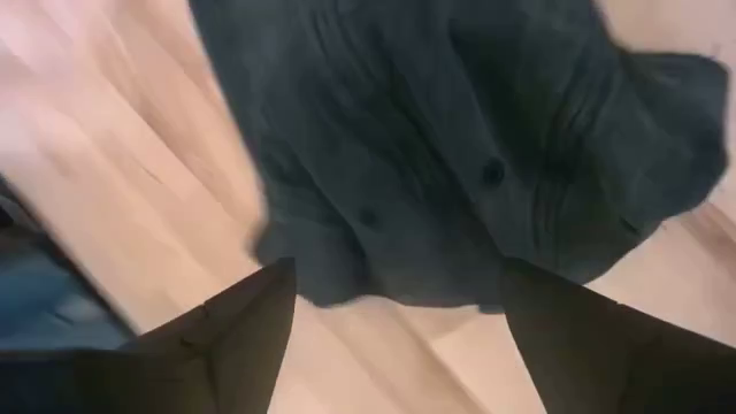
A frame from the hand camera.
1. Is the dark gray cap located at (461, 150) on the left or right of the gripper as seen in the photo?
It's right for the dark gray cap located at (461, 150).
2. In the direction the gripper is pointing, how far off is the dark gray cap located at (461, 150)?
The dark gray cap located at (461, 150): 6.6 cm.
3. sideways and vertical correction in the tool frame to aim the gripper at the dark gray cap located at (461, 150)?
The alignment correction needed for the dark gray cap located at (461, 150) in the gripper frame is 3.2 cm right and 2.3 cm up.
